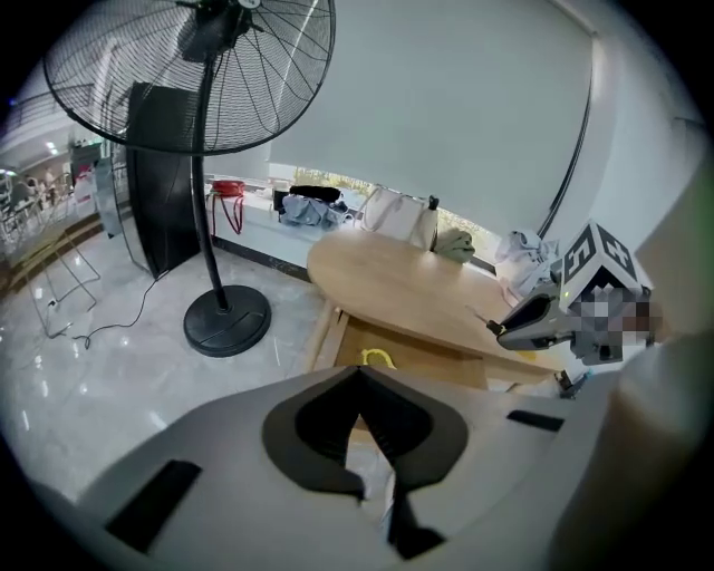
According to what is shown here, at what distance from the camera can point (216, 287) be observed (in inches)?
21.84

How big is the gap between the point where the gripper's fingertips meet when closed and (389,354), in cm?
28.4

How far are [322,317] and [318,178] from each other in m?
0.916

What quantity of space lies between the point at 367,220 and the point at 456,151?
598 millimetres

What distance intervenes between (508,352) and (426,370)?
20.2 cm

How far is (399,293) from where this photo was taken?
378 millimetres

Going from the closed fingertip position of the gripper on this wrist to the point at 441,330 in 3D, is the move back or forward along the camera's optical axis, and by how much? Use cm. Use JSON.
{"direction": "forward", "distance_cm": 20.2}

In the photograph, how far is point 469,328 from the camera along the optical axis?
0.339 meters

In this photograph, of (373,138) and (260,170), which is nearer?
(373,138)

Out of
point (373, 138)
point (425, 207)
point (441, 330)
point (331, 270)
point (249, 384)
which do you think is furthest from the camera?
point (373, 138)

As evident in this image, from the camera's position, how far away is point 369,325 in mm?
412

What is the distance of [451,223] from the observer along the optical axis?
0.925 metres

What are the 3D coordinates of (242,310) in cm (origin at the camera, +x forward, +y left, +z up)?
(67.1, 51.6, -11.6)

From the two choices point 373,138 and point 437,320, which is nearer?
point 437,320

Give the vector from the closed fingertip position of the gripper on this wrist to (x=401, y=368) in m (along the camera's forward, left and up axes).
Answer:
(0.233, -0.089, -0.131)

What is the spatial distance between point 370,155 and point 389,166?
0.114 meters

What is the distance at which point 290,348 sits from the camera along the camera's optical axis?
660 mm

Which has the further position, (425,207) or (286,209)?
(286,209)

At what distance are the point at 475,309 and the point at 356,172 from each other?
840mm

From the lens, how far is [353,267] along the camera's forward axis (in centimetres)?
41.9

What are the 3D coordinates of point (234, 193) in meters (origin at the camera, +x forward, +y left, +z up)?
(0.863, 0.785, 0.589)

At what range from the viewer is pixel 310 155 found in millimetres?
770

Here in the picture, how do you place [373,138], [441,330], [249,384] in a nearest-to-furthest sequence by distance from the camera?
[441,330] → [249,384] → [373,138]

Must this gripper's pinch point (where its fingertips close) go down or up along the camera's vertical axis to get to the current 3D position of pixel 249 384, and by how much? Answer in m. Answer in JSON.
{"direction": "down", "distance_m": 0.303}

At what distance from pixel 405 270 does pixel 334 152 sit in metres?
0.761

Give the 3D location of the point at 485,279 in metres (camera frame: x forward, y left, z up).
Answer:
(0.645, -0.574, 0.025)

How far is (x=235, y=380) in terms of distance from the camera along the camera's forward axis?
48.2cm
